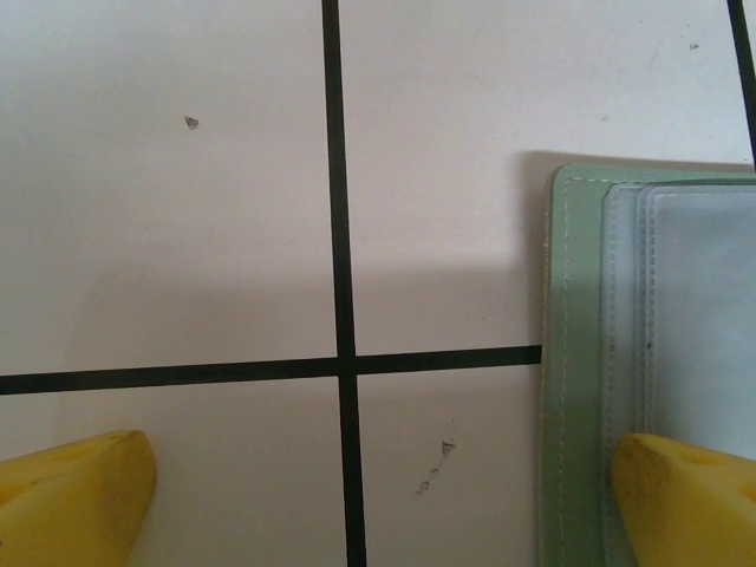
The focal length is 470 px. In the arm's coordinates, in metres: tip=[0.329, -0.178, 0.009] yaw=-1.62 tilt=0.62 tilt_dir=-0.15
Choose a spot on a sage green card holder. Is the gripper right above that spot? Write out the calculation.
Sage green card holder: pixel (579, 520)
Spot straight below the gripper: (381, 452)
Gap right in the picture ≈ 0.042 m
Gap up in the picture ≈ -0.014 m
Picture right, in the arm's axes = (cos(yaw), sin(yaw)) = (cos(-1.62), sin(-1.62)) = (-0.049, -0.999)
Picture up, in the arm's axes = (-sin(yaw), cos(yaw)) = (0.999, -0.049)
Move = gap right × picture right + gap up × picture up = 0.042 × (-0.049, -0.999) + (-0.014) × (0.999, -0.049) = (-0.016, -0.041) m
New position = tip + move = (0.329, -0.178) + (-0.016, -0.041) = (0.313, -0.219) m
Length of the move = √((-0.016)² + (-0.041)²) = 0.044 m
Lined up (within 0.02 m)? 0.044 ≥ 0.02, so no
